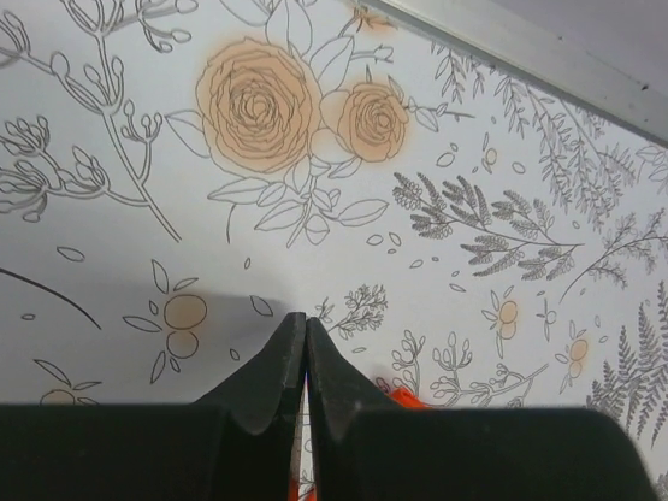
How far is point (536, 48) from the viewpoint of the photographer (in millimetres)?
200

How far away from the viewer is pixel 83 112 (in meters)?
0.120

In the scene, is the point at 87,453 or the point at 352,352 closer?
the point at 87,453

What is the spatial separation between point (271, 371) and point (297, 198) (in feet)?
0.236

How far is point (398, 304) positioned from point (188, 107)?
0.100 meters

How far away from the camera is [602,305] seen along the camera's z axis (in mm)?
241

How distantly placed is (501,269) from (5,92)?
0.182m

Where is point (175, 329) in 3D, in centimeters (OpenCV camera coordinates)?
(-4.8, 2.4, 13.8)

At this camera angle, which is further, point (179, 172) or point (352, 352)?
point (352, 352)

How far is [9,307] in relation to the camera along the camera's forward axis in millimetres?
116

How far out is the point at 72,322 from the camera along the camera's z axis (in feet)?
0.406

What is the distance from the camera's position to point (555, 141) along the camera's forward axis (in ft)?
0.683

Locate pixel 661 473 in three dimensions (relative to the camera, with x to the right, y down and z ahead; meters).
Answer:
(0.201, 0.138, 0.295)

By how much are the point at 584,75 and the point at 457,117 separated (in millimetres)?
82

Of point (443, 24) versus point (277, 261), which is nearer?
point (277, 261)

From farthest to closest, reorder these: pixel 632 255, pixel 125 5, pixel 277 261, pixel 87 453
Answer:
pixel 632 255
pixel 277 261
pixel 125 5
pixel 87 453

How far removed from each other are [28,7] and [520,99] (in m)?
0.171

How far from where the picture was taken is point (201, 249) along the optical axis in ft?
0.457

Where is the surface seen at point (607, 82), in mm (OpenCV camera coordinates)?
(127, -78, 228)

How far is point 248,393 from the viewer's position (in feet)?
0.269

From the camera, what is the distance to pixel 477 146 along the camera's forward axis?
187mm

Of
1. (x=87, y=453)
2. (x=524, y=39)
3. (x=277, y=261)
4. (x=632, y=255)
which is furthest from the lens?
(x=632, y=255)
